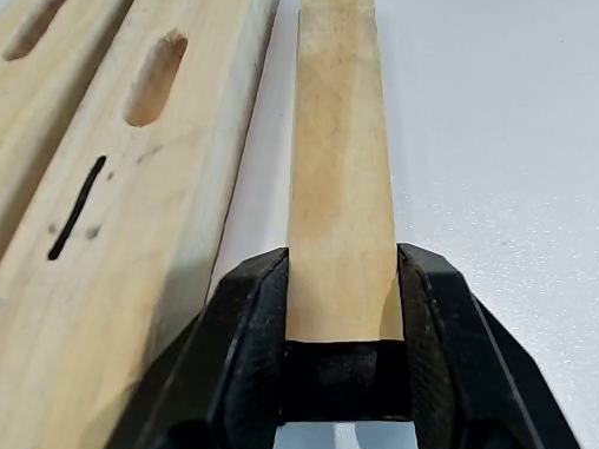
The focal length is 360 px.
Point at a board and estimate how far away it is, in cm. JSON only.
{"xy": [101, 275], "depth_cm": 8.9}
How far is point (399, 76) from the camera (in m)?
0.154
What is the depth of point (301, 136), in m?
0.118
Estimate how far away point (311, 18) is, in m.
0.143
